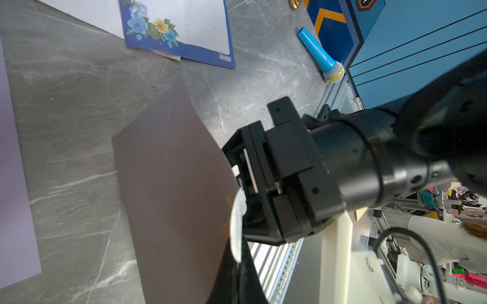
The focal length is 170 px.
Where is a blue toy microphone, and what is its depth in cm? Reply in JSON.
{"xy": [320, 56], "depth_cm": 45.5}
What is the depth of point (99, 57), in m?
0.191
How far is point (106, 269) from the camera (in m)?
0.181
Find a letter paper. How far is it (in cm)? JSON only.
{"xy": [178, 29], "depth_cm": 24.8}
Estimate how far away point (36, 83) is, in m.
0.161
